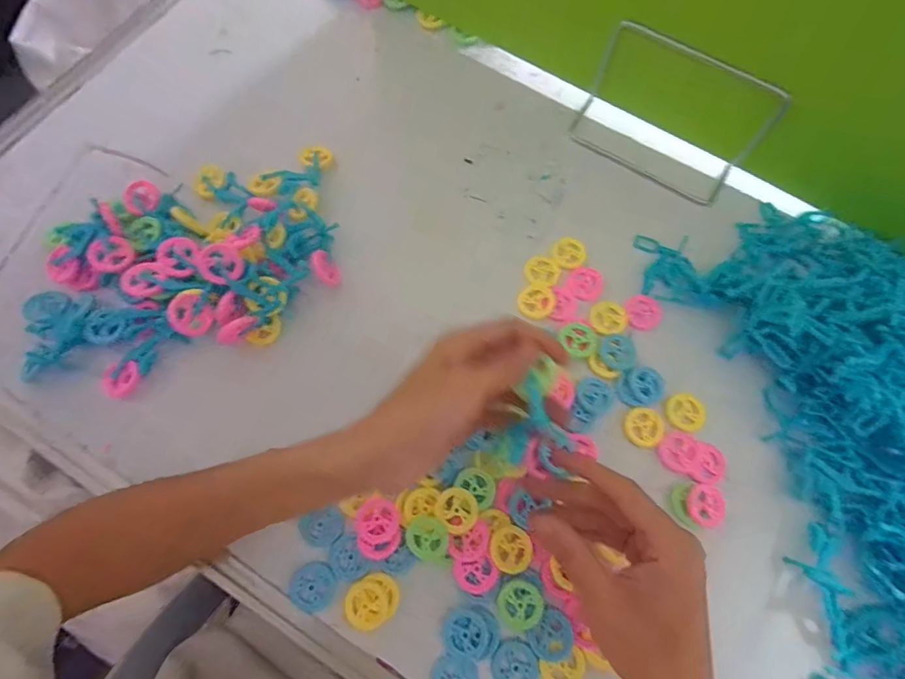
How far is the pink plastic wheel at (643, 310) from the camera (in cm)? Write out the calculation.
Endpoints: (625, 311), (662, 311)
Real span ≈ 3.1 cm
Span in the image = 662 − 625 = 37 px
Focal length ≈ 450 px
Distance from the camera = focal length × real span / span in the image = 450 × 3.1 / 37 = 37.7 cm
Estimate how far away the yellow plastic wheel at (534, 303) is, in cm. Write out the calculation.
Endpoints: (516, 301), (556, 301)
Real span ≈ 3.3 cm
Span in the image = 556 − 516 = 40 px
Distance from the camera = focal length × real span / span in the image = 450 × 3.3 / 40 = 37.1 cm
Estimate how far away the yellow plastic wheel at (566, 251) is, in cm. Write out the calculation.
Endpoints: (550, 253), (586, 253)
Real span ≈ 3.2 cm
Span in the image = 586 − 550 = 36 px
Distance from the camera = focal length × real span / span in the image = 450 × 3.2 / 36 = 40.0 cm
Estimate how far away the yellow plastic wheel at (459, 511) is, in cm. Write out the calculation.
Endpoints: (442, 491), (472, 527)
Real span ≈ 3.3 cm
Span in the image = √((472 − 442)² + (527 − 491)²) = 47 px
Distance from the camera = focal length × real span / span in the image = 450 × 3.3 / 47 = 31.6 cm
